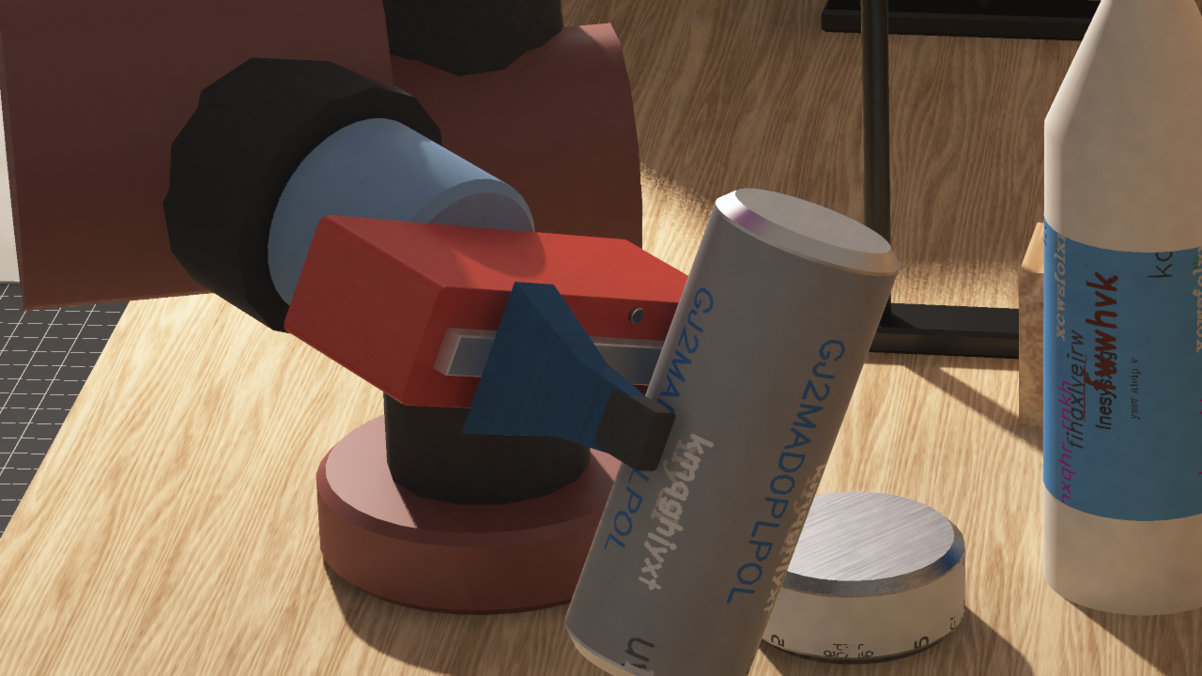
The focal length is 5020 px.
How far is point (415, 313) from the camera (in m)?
1.365
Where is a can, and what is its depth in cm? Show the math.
Location: (733, 438)
Opposite edges: (673, 424), (821, 478)
Span in the image = sqrt((821 - 673)^2 + (478 - 424)^2) = 158 px
Real span ≈ 4.4 cm
Depth = focal length * real span / span in the image = 5020 * 4.4 / 158 = 139.8 cm
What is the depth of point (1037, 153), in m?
2.347
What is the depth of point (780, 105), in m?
2.415
